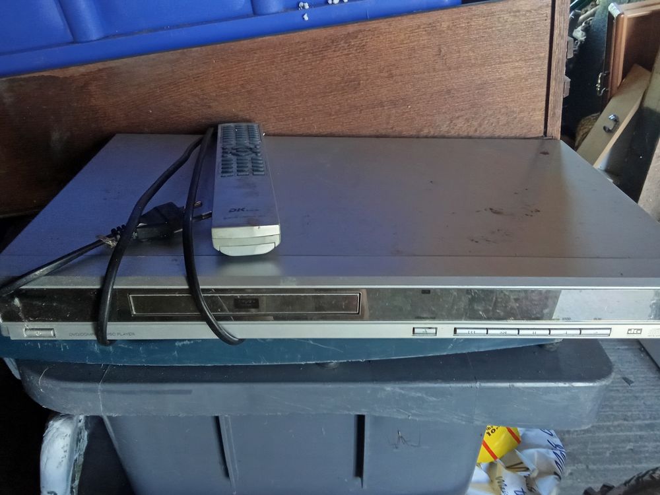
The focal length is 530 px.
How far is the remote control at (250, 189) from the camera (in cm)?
40.3
